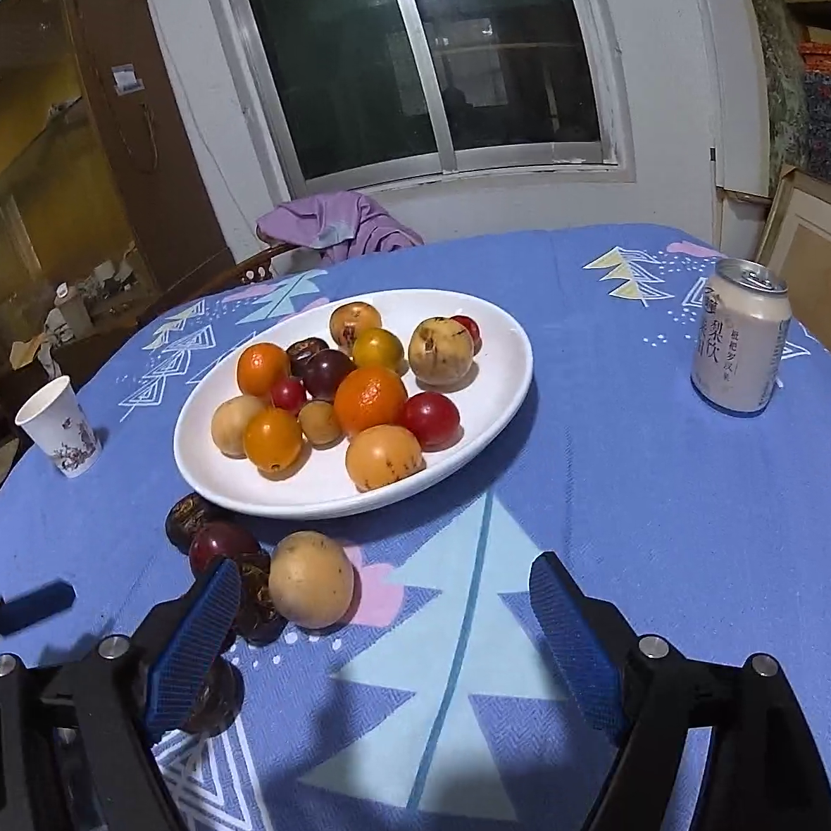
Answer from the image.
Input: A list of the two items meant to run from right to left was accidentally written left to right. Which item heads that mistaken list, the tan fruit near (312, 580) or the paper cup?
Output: the paper cup
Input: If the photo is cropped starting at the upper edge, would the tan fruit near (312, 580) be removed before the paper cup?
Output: no
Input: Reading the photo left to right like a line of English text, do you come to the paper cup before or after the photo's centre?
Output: before
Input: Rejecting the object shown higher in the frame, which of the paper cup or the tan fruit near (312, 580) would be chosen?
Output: the tan fruit
